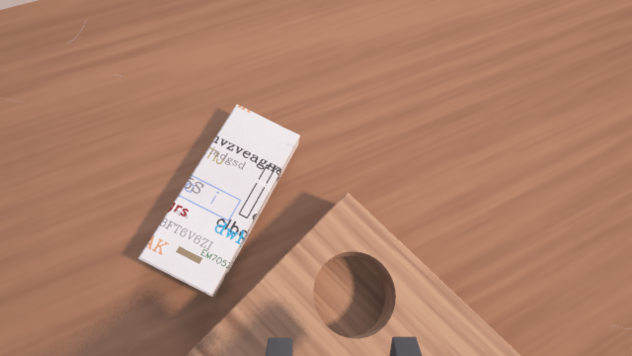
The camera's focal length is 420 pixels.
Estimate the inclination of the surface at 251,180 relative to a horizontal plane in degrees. 0
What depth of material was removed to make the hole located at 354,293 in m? 0.017
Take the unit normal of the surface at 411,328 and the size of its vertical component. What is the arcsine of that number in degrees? 90
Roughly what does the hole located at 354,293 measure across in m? 0.033
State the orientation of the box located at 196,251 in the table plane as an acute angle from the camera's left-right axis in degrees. 64
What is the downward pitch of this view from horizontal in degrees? 70
